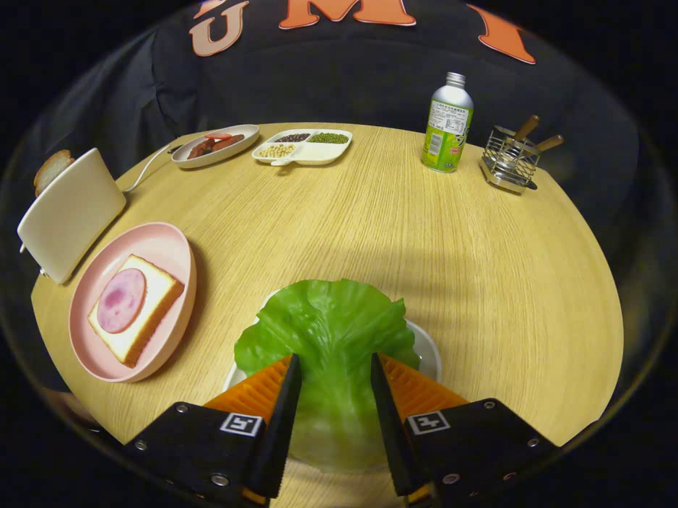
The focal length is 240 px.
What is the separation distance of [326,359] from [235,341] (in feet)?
0.287

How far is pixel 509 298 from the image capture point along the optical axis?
0.610ft

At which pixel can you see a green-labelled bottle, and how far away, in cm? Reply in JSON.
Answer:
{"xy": [448, 123], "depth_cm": 25.3}

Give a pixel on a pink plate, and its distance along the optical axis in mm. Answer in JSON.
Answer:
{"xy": [172, 239], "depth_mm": 218}

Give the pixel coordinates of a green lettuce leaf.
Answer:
(330, 326)

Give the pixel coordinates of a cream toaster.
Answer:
[71,211]

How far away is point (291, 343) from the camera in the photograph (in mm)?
138

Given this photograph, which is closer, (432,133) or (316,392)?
(316,392)

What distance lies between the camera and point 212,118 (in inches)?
28.34

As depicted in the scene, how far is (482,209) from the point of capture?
0.271 metres

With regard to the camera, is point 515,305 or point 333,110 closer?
point 515,305

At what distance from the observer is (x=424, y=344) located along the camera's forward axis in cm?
15.2

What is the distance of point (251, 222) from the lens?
10.42 inches

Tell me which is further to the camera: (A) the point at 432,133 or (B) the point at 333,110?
(B) the point at 333,110

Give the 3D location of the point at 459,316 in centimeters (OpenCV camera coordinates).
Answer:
(10.4, 6.0, 17.8)

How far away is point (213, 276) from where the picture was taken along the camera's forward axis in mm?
215

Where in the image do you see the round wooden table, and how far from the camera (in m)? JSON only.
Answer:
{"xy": [446, 247], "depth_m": 0.231}

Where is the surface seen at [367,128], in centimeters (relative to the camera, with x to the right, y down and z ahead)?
(6.2, -31.9, 45.0)

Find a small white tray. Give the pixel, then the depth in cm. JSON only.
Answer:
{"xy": [427, 351], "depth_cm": 14.8}

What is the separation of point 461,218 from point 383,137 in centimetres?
26.9

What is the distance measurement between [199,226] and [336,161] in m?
0.233

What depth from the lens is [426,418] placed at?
0.195 ft

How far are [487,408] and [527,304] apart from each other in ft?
0.602
